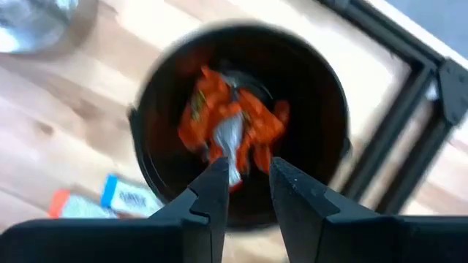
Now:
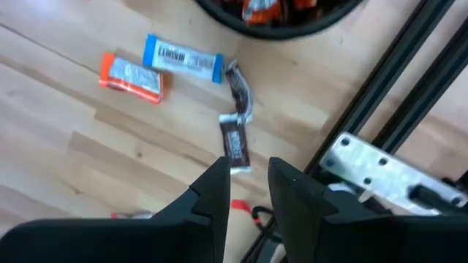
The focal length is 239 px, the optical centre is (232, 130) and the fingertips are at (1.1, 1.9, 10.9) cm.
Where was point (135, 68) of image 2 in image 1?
[91, 207]
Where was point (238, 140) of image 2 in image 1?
out of view
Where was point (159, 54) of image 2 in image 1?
[120, 195]
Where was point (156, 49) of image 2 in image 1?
[116, 189]
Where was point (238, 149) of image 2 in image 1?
out of view
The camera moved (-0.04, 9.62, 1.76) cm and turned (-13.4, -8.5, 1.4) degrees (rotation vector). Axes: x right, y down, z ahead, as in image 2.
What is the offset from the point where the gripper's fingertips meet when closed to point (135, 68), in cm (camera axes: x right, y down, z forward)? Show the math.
Match in image 1: (91, 207)
Lens distortion: small
With the camera's turn undone = (91, 207) rotated by (13.4, 8.5, -1.4) degrees = (141, 148)
Shift in y = 148 - 68 = 80 px
Pixels from centre = 148 - 130 = 18 px
Depth = (focal length · move down - pixels from centre · move ahead) / shift = (239 · 9.62 - 18 · 1.76) / 80 = (2299.18 - 31.68) / 80 = 2267.5 / 80 = 28.3 cm
Right of the camera = (x - centre x) · depth / focal length = (135 - 232) · 28.3 / 239 = -11.5 cm
Down from the camera = (y - centre y) · depth / focal length = (68 - 130) · 28.3 / 239 = -7.3 cm
Offset = (right, down, depth) - fingertips = (-11.5, -7.3, 28.3) - (1.1, 1.9, 10.9) = (-12.6, -9.2, 17.4) cm
If I closed now, would that point be between the fingertips? no
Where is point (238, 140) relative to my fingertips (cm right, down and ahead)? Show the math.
Match in image 1: out of view, so can't triangulate
Depth by eye ≈ 29.8 cm
Right of the camera = (x - centre x) · depth / focal length = (238 - 232) · 29.8 / 239 = 0.7 cm
Down from the camera = (y - centre y) · depth / focal length = (140 - 130) · 29.8 / 239 = 1.2 cm
Offset = (right, down, depth) - fingertips = (0.7, 1.2, 29.8) - (1.1, 1.9, 10.9) = (-0.4, -0.7, 18.9) cm
If I closed now, would that point be between the fingertips? no
